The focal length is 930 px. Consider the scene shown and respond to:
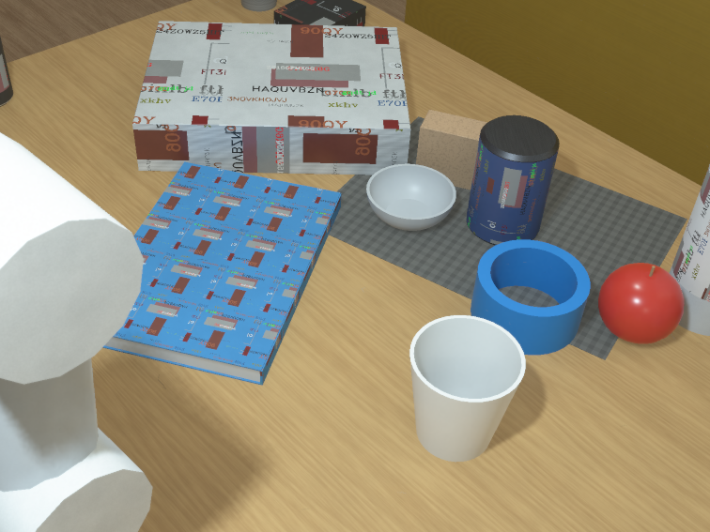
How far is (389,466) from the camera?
2.350ft

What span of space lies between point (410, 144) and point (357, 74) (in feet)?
0.32

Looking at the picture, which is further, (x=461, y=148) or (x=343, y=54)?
(x=343, y=54)

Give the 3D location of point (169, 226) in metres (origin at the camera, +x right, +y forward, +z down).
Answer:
(-0.176, 0.883, -0.038)

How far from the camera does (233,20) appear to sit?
1.22 metres

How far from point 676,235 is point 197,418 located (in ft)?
1.69

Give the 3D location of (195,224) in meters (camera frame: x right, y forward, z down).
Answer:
(-0.152, 0.887, -0.039)

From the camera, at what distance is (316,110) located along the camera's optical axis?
96.6 cm

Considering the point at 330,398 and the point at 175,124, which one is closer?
the point at 330,398

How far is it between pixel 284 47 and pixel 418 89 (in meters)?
0.17

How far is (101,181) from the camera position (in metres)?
0.96

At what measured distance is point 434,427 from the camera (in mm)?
695

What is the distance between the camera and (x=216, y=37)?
3.504 feet

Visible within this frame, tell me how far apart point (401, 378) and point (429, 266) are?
143 mm

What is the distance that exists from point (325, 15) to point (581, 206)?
43.4 centimetres

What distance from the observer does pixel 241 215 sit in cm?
90.1

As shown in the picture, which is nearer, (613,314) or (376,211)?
(613,314)

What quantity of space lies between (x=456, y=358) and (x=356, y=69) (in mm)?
421

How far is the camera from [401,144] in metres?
0.96

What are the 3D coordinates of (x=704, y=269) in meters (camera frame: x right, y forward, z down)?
(0.300, 0.795, 0.003)

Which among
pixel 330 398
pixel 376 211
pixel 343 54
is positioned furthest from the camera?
pixel 343 54

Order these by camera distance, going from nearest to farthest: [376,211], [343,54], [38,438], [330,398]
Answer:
[38,438], [330,398], [376,211], [343,54]

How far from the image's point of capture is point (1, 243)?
1.130 ft
